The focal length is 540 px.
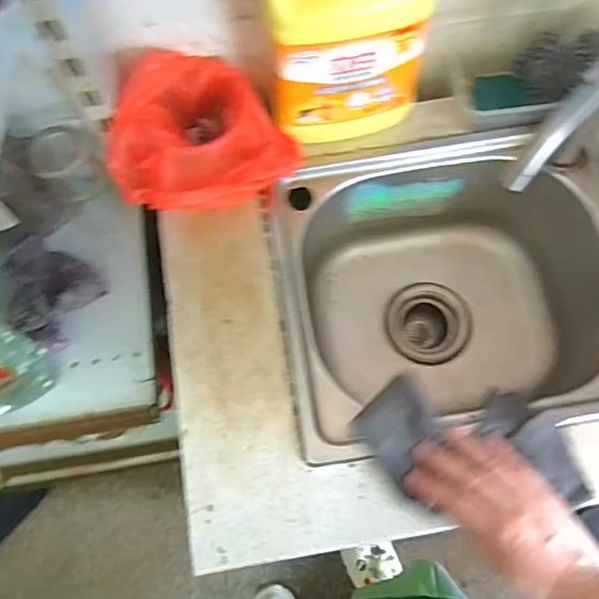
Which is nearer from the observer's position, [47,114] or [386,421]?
[386,421]

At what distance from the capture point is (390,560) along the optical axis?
1.17 meters

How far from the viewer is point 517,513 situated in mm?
436

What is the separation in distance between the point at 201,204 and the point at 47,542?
1.17 meters

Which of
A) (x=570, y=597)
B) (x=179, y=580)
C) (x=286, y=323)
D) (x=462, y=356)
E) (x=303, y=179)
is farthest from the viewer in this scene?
(x=179, y=580)

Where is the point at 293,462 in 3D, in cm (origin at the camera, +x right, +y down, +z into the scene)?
(-0.5, 14.9, 49.1)

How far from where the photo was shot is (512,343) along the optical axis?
675 mm

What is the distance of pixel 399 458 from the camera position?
1.565 feet

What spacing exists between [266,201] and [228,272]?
0.10 meters

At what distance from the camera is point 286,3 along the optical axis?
0.45 metres

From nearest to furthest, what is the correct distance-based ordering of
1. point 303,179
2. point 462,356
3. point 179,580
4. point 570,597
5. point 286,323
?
point 570,597 < point 286,323 < point 303,179 < point 462,356 < point 179,580

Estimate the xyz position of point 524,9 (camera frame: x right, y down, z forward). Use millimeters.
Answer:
(236, -304, 561)

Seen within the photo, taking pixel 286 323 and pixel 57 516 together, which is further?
pixel 57 516

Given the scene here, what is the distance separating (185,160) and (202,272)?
0.11 m

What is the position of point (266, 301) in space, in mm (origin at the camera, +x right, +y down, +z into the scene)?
(-34, 2, 542)

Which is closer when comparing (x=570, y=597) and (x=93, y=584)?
(x=570, y=597)

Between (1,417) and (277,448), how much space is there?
0.991ft

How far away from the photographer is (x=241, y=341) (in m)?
0.53

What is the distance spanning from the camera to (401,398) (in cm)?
48.3

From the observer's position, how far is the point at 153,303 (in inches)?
23.76

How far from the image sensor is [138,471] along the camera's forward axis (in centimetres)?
136.3

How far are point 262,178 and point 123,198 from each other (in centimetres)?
14.9

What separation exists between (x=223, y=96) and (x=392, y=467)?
1.386 feet
